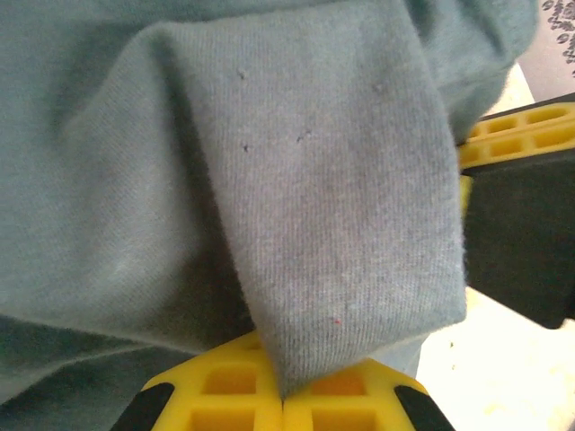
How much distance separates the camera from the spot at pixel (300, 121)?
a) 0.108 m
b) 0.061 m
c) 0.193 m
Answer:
b
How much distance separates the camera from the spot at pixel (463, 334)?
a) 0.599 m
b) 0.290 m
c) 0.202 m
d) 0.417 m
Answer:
b
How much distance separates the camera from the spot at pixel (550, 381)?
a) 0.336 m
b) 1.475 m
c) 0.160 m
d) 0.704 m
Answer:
a
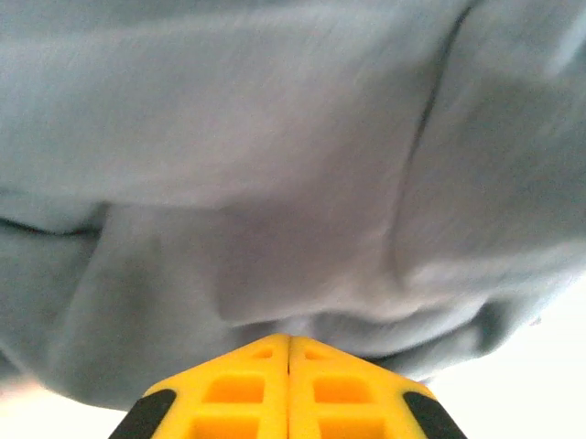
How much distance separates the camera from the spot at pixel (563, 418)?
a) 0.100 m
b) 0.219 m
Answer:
b
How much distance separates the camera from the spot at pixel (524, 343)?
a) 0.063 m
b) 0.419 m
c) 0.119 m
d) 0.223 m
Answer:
d
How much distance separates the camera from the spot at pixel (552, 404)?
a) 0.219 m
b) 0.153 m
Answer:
a
